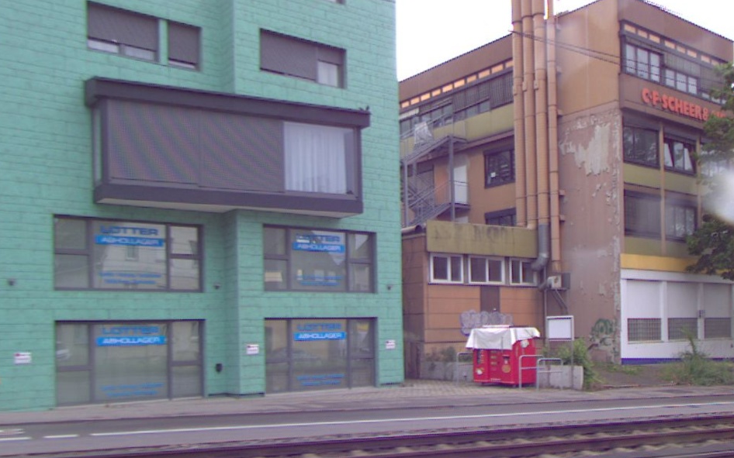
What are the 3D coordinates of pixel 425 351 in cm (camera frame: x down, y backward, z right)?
(486, -3125, 243)

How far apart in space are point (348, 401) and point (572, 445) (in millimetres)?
9645

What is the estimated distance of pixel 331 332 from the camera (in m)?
26.8

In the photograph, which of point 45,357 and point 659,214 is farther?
point 659,214

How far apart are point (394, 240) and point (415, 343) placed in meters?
5.47

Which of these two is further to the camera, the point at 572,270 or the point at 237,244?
the point at 572,270

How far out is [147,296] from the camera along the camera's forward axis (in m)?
24.1

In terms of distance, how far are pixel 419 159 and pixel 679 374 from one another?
70.1 feet

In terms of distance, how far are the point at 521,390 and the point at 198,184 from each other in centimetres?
1130

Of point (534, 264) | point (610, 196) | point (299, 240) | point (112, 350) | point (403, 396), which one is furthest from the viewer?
point (534, 264)

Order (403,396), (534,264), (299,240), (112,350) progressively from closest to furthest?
(403,396), (112,350), (299,240), (534,264)

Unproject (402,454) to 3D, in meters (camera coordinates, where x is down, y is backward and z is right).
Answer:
(2.53, -8.72, 0.41)

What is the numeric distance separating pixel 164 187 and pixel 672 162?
28.8m

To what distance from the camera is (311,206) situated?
26.1 metres

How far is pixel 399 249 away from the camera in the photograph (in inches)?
1298

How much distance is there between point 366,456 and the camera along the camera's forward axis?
8.56 m

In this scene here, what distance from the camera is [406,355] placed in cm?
3199

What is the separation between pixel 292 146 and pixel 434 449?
1755 cm

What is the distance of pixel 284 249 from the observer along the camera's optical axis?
25979 mm

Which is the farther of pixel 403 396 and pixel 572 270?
pixel 572 270

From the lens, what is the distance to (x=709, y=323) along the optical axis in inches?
1445

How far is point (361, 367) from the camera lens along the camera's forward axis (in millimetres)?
27242

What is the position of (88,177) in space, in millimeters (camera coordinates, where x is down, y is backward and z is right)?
(-1366, -23570, -8052)
